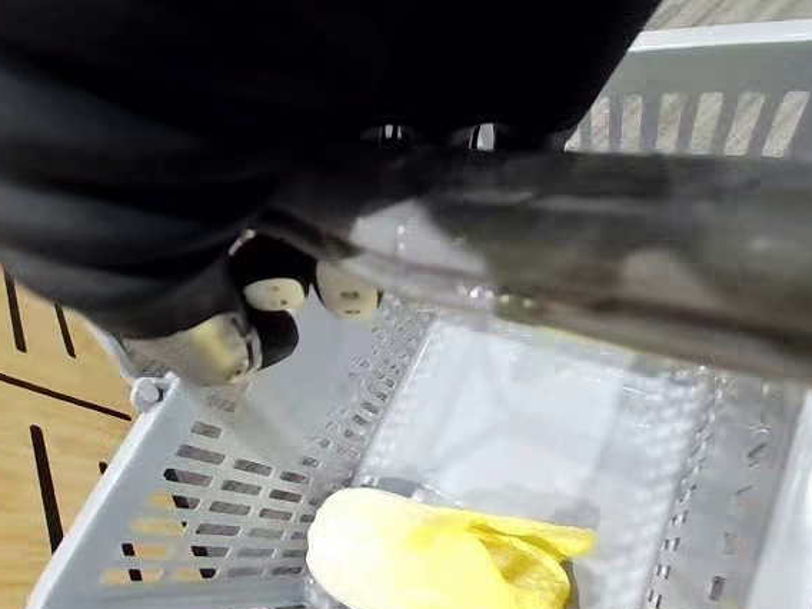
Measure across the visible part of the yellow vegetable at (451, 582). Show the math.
Physical size: about 16.2 cm
Edge pixels: (307, 555), (564, 604)
Apparent size = sqrt((564 - 307)^2 + (604 - 555)^2) = 262 px
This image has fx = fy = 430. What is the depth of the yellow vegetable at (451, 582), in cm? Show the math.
Depth = focal length * physical size / apparent size = 430 * 16.2 / 262 = 26.6 cm
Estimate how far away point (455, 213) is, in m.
0.06
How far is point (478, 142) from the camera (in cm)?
8.4
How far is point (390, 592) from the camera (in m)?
0.27
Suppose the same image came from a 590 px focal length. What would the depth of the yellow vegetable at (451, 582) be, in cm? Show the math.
Depth = focal length * physical size / apparent size = 590 * 16.2 / 262 = 36.5 cm
